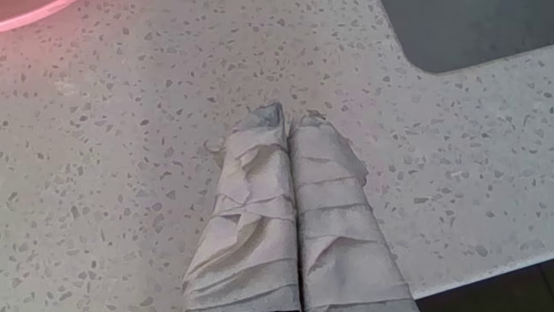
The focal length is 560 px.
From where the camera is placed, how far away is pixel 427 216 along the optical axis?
10.59 inches

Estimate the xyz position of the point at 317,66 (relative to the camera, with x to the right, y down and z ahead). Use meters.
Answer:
(0.020, -0.046, 0.288)

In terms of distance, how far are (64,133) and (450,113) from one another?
7.59 inches

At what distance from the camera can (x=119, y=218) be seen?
0.847 ft

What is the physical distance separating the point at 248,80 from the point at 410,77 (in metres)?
0.083

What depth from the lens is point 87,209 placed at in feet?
0.848

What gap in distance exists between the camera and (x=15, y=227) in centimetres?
25.3

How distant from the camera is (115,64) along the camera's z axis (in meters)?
0.282

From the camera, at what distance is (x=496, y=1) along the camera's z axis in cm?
30.7

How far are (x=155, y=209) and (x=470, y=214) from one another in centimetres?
14.9

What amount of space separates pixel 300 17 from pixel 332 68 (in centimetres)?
3.3

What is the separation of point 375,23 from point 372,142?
2.63 inches

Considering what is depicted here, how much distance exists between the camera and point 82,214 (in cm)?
25.7

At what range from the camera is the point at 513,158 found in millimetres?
280

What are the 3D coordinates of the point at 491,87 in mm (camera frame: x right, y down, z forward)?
(107, -35, 290)

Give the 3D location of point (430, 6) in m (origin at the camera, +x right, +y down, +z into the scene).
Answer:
(0.081, -0.080, 0.304)

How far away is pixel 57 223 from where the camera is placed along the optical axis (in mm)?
256

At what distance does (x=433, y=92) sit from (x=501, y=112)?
1.35 inches
